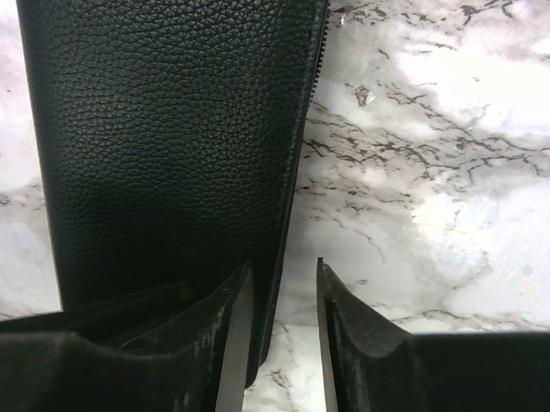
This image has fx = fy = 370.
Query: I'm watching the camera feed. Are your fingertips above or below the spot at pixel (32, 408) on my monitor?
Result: Above.
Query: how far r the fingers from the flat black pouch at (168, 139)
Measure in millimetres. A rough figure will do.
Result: Around 68 mm.
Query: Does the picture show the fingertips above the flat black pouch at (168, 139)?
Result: No.
